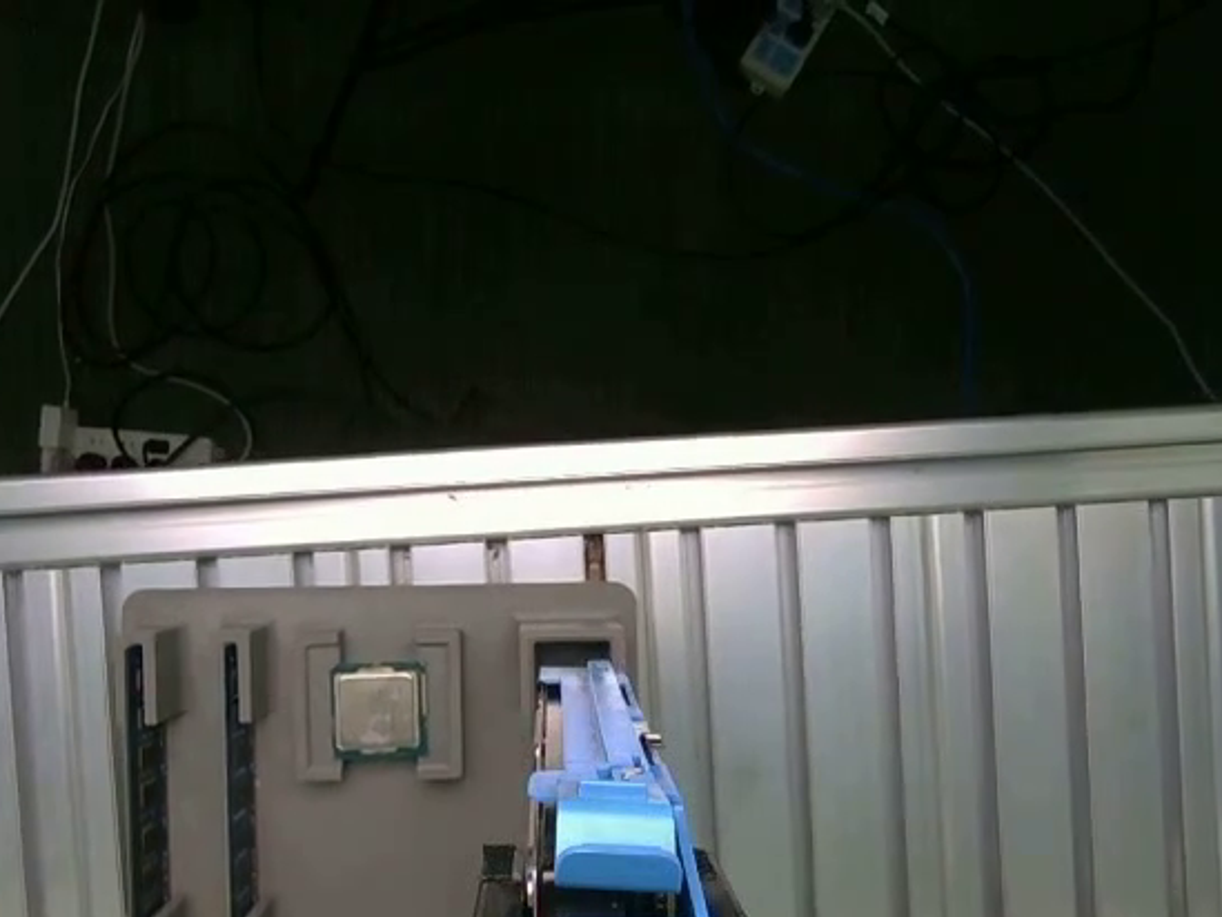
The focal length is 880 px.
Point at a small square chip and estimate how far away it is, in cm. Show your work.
Pixel: (379, 699)
Endpoints: (378, 664), (378, 755)
Size in the image = 755 - 664 = 91 px
Physical size: about 3.6 cm
Depth = focal length * physical size / size in the image = 880 * 3.6 / 91 = 34.8 cm
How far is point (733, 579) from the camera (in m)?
0.37
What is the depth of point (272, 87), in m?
1.17
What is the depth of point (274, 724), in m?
0.35
